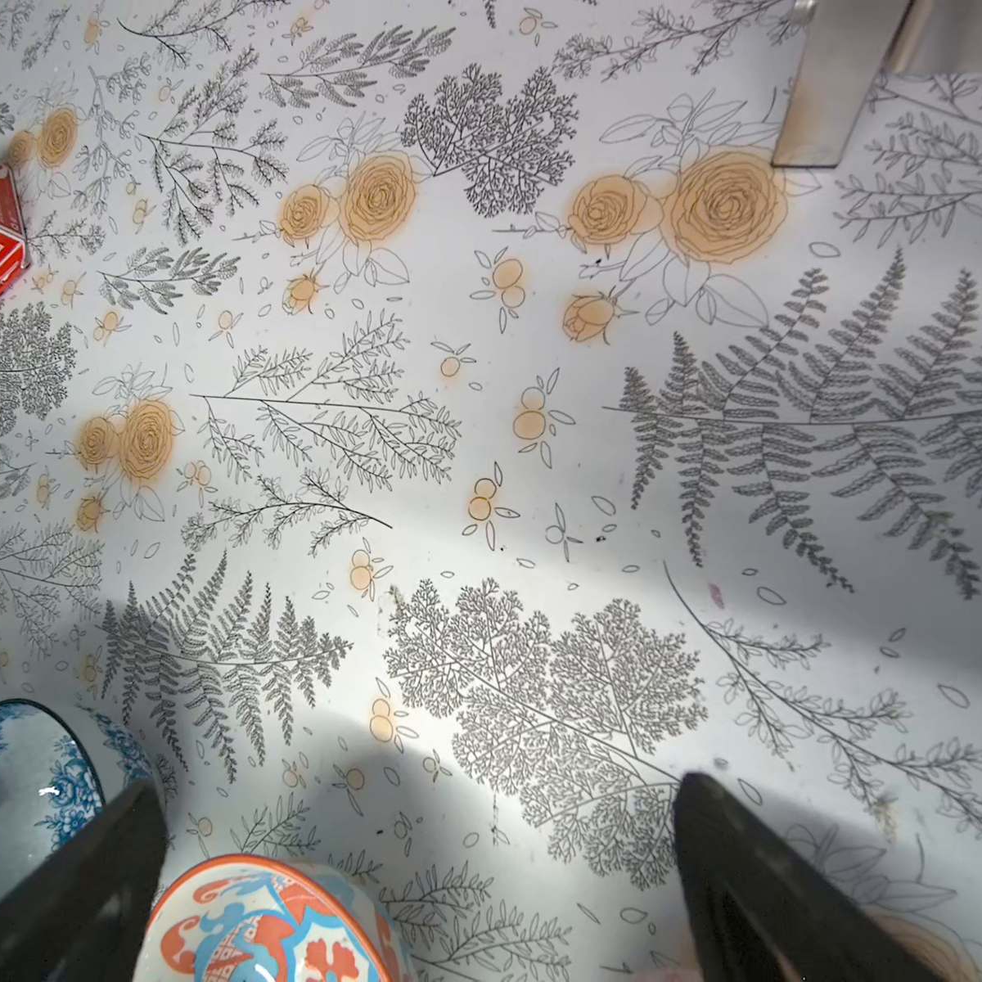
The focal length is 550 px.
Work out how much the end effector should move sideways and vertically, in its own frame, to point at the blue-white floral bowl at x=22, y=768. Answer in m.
Left: 0.197 metres, down: 0.148 metres.
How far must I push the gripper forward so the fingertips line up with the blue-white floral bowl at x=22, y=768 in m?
~0.124 metres.
